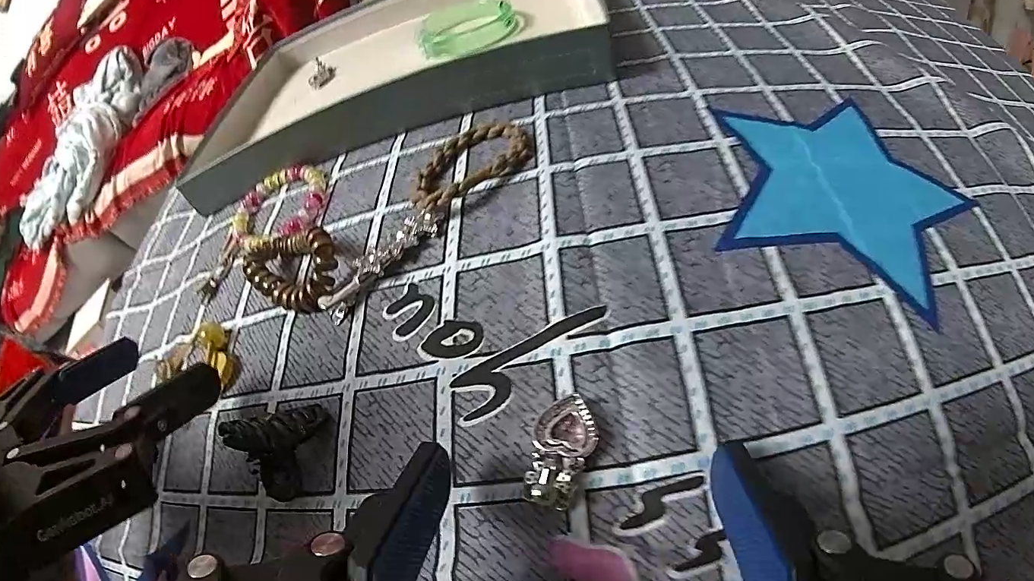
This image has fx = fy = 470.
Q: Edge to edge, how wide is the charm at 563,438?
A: 0.016 metres
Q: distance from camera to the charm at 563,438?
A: 0.132 metres
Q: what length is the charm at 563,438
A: 0.033 metres
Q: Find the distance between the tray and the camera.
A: 0.203 metres
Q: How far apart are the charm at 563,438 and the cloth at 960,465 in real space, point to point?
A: 0.128 metres
